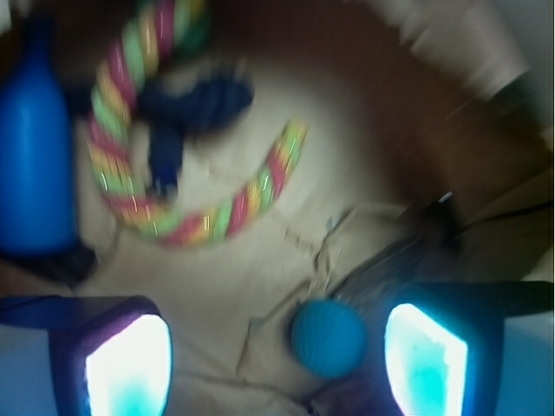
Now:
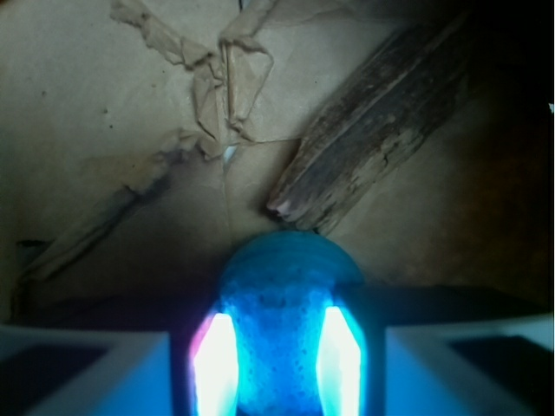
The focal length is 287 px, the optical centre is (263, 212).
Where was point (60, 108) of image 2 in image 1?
[262, 274]
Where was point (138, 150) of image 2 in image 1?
[290, 288]
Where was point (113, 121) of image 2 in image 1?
[281, 278]
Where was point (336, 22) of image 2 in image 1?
[361, 233]
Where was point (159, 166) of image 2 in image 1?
[298, 294]
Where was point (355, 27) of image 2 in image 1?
[368, 234]
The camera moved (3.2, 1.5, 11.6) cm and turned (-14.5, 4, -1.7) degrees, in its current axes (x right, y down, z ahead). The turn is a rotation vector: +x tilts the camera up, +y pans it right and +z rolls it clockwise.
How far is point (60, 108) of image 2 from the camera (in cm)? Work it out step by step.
In image 1: (262, 274)
Lens distortion: too large to triangulate
Depth by eye ≈ 6.0 cm
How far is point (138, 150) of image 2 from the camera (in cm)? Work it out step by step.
In image 1: (290, 288)
Lens distortion: small
With the camera's turn undone = (290, 288) rotated by (14.5, -4, 1.7) degrees = (268, 214)
Parallax in x = 268 - 138 = 130 px
Pixels from centre = 268 - 263 = 5 px
Depth = (focal length × move right - pixels from centre × move ahead) / parallax = (287 × 3.2 - 5 × 11.6) / 130 = (918.4 - 58) / 130 = 860.4 / 130 = 6.6 cm
